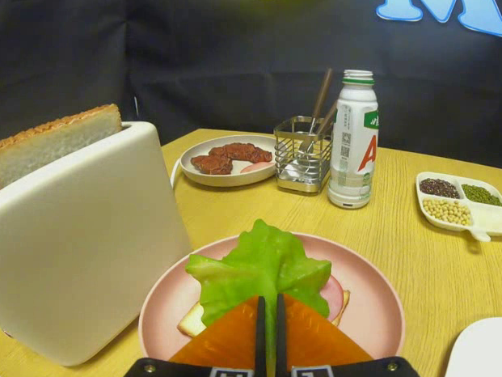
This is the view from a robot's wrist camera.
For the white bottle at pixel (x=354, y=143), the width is 6 centimetres.
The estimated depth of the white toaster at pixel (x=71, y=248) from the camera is 13 centimetres.
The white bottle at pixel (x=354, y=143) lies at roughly 31 centimetres from the camera.
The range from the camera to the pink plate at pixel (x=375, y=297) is 20 centimetres.
